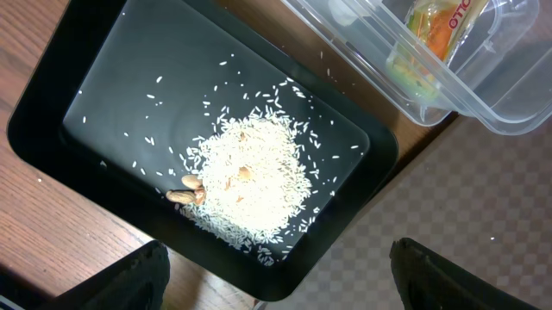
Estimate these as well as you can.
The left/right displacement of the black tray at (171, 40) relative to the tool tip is 9.2 cm to the left.
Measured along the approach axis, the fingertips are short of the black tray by 18.9 cm.
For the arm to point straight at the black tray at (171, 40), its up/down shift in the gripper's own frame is 5.6 cm up.
